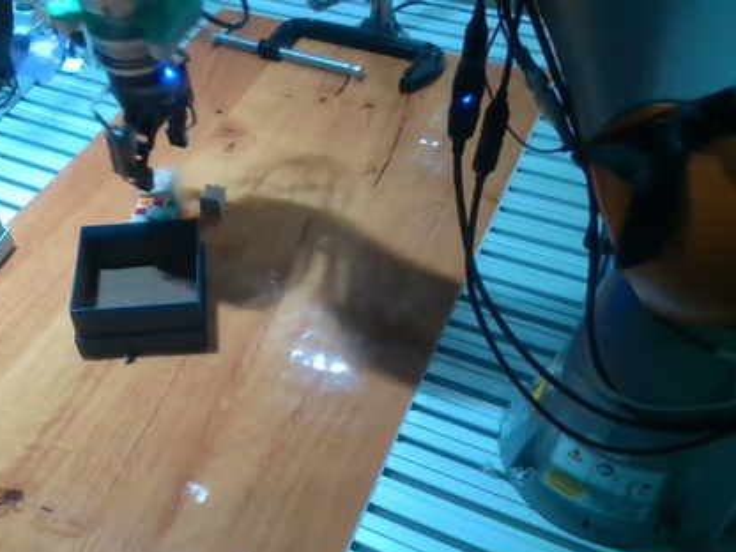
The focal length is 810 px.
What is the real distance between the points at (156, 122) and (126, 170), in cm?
6.4
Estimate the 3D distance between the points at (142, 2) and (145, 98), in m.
0.116
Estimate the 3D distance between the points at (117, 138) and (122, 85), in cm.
5.7
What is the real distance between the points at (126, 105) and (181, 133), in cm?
12.5
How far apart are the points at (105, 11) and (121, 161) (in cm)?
18.6
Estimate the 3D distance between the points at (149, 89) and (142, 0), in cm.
10.7
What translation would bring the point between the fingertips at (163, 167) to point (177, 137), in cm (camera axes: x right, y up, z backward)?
1.7, 3.9, -0.9
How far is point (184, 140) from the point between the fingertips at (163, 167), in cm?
4.3
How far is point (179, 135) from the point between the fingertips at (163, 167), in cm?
4.5
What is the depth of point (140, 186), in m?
0.965
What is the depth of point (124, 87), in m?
0.866
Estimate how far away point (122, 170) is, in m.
0.925
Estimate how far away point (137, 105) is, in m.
0.880
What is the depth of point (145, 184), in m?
0.963
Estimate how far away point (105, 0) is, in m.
0.767
